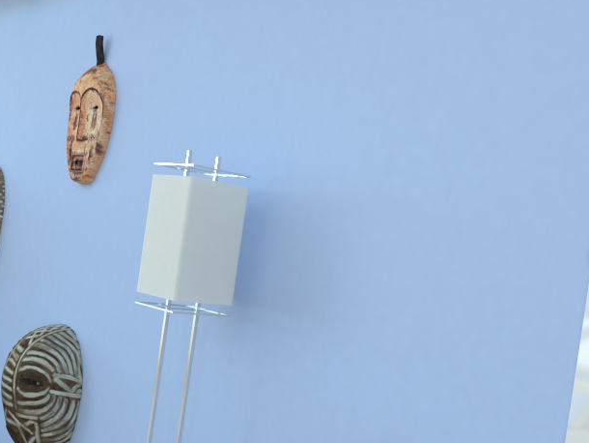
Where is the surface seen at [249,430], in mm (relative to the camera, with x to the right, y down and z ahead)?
(-115, 533, 2161)

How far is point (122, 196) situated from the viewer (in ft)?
9.11

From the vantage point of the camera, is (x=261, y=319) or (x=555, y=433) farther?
(x=261, y=319)

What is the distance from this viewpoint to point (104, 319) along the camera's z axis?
2767 mm

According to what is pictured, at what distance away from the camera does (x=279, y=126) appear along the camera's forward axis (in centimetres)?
222

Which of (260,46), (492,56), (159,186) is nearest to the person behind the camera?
(492,56)

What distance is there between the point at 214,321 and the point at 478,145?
933 mm

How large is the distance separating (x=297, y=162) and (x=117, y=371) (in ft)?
3.23

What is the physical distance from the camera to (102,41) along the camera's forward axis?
2959 millimetres

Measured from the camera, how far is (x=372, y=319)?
190cm

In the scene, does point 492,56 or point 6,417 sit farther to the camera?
point 6,417

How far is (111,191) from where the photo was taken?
283cm

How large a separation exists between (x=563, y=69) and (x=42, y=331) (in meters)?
1.98

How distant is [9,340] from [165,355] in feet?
3.55

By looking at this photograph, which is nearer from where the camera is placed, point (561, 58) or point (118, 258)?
point (561, 58)

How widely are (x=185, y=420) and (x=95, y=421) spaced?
51 centimetres

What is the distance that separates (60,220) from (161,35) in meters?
0.81

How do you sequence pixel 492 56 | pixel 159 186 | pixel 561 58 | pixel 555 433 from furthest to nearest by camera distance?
pixel 159 186, pixel 492 56, pixel 561 58, pixel 555 433

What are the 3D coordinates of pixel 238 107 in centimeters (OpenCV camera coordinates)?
(-16, -31, 237)

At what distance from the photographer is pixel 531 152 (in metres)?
1.65

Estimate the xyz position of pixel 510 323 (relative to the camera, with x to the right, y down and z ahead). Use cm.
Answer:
(41, 20, 163)

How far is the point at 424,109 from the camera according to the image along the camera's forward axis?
1.86 metres

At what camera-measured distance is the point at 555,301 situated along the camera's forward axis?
5.14 ft
